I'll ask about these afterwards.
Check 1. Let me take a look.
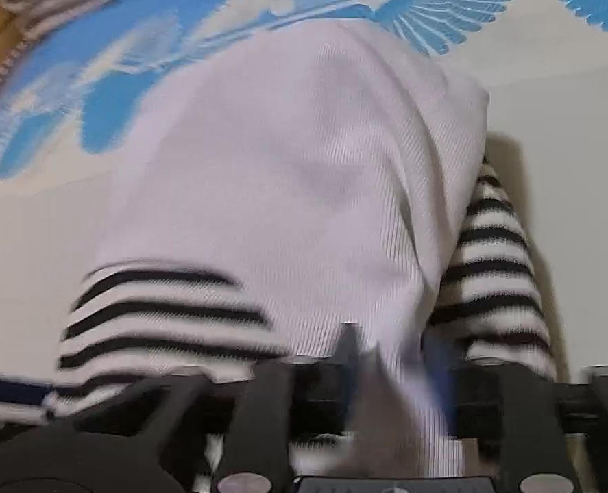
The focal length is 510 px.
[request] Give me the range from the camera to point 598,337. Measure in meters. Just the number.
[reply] 0.195
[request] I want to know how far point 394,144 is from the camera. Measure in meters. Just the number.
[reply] 0.164
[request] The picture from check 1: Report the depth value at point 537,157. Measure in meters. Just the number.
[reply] 0.260
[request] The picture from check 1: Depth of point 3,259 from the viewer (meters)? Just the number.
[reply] 0.550
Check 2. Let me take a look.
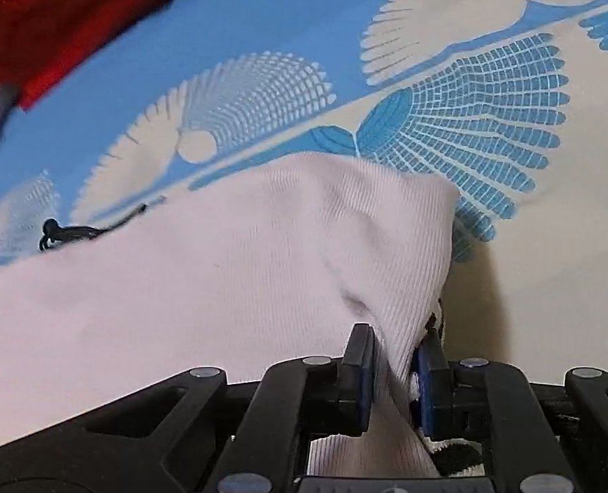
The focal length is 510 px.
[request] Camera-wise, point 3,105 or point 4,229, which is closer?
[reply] point 4,229
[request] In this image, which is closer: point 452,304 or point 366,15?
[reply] point 452,304
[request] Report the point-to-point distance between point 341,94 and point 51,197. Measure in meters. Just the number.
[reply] 0.333
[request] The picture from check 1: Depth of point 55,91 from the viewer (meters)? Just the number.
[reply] 0.808
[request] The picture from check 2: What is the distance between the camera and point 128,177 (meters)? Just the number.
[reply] 0.431
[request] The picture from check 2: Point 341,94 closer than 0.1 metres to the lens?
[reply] No
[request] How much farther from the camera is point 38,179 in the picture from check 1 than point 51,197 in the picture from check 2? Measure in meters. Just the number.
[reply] 0.121
